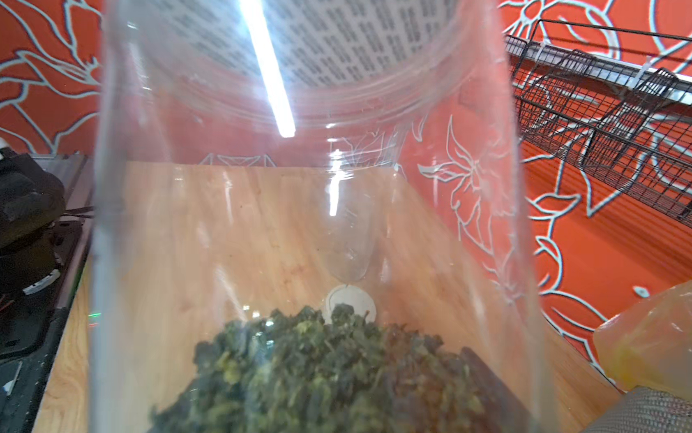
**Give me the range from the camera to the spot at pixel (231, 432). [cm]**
~7.7 cm

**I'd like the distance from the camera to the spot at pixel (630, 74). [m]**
~0.401 m

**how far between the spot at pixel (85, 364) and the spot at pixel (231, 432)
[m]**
~0.342 m

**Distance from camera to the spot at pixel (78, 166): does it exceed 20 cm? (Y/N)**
Y

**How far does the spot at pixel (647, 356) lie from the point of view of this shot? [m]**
~0.200 m

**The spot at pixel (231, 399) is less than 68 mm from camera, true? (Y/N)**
N

